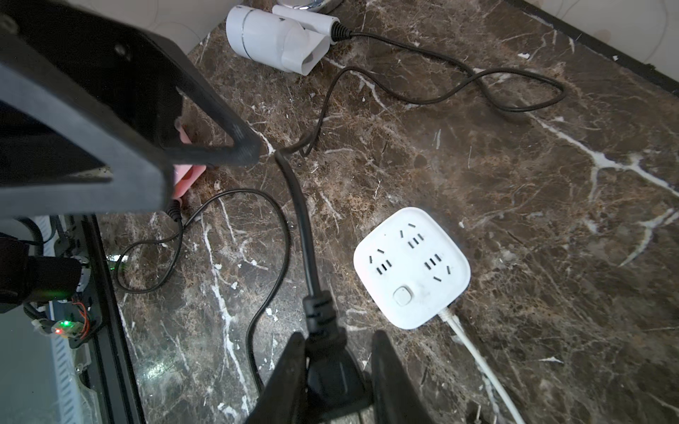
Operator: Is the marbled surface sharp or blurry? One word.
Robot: Sharp
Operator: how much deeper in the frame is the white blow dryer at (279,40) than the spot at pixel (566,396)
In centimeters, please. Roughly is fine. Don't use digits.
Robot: twelve centimetres
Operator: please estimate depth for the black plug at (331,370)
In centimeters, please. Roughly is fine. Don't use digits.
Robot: seven centimetres
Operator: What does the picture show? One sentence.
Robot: A black gripper holds a black plug above a dark marbled surface with a white socket block, a white hair dryer and black cords.
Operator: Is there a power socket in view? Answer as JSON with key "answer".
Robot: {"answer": "yes"}
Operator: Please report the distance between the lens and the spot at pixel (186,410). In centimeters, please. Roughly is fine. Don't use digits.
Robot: thirty centimetres
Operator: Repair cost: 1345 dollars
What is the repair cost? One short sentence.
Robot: The repair cost is 1345 dollars.
